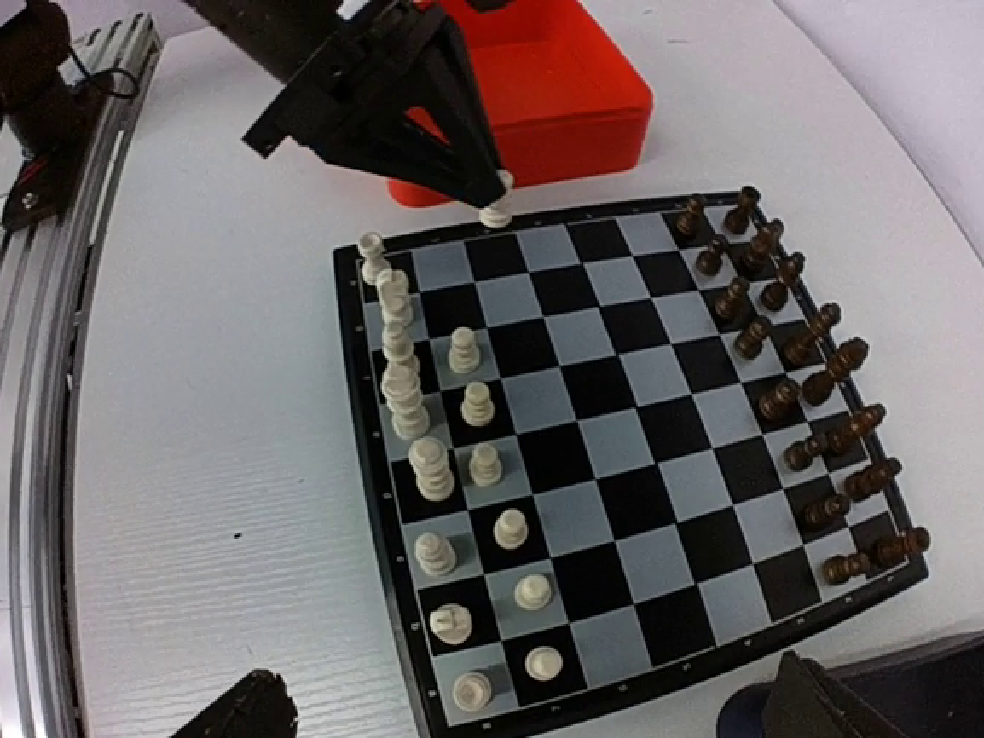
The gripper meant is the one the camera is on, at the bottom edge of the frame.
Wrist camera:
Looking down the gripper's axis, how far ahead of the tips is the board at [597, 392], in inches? About 8.4 in
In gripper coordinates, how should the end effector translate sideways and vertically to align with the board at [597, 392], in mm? Right by 36 mm and down by 38 mm
